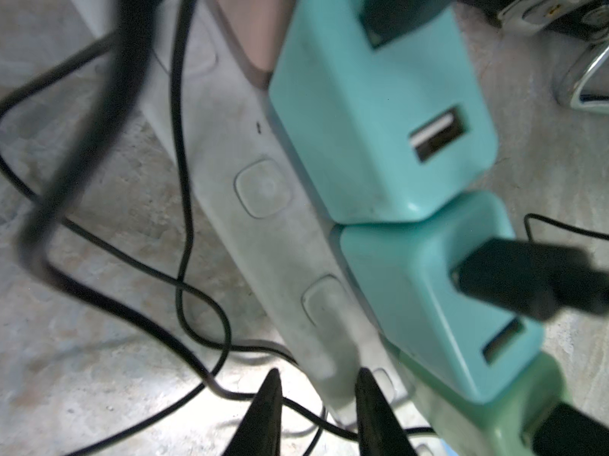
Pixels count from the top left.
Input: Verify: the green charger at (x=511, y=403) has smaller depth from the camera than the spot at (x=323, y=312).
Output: Yes
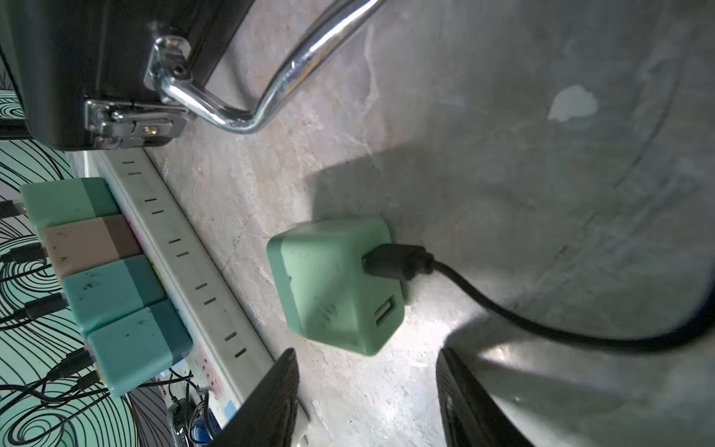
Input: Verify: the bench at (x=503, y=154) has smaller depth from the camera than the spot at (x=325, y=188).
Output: Yes
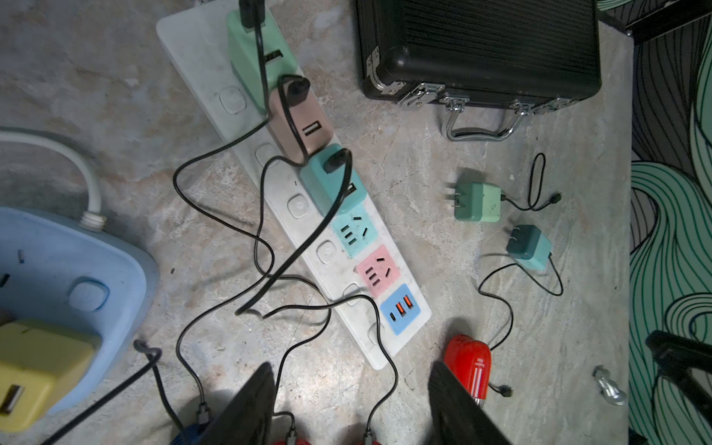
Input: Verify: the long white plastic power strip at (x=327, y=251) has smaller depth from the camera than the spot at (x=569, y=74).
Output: Yes
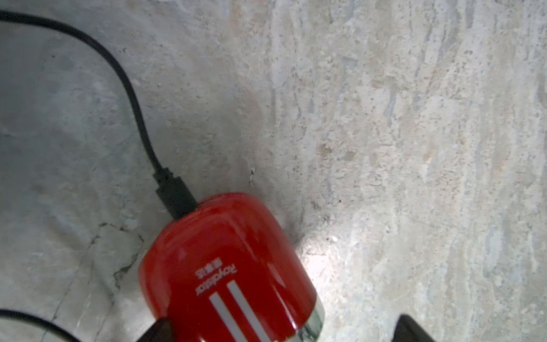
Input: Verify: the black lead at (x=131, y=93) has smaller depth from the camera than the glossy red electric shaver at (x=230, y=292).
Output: No
